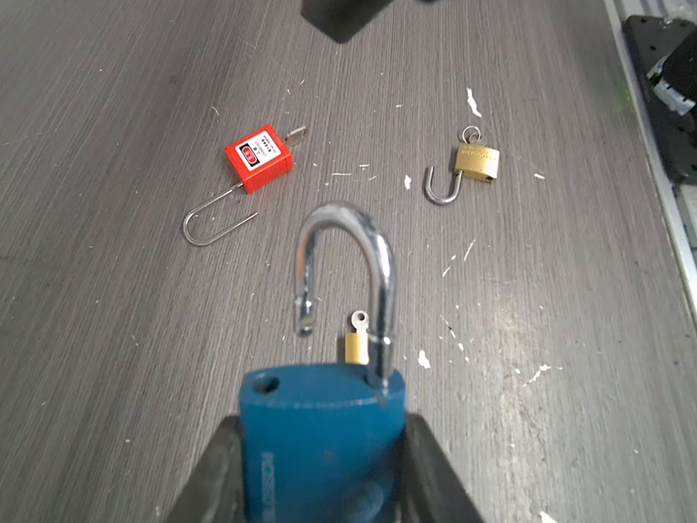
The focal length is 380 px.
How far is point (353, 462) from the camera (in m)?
0.084
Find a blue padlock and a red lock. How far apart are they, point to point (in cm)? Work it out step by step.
Blue padlock: pixel (322, 416), depth ≈ 8.3 cm
Red lock: pixel (261, 157), depth ≈ 31.5 cm
Gap in the image plane ≈ 10.1 cm
Depth gap = 31.5 - 8.3 = 23.2 cm
Distance = √(gap in the image plane² + depth gap²) = √(10.1² + 23.2²) = 25.3 cm
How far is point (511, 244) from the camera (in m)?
0.303
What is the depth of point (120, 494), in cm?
22.9
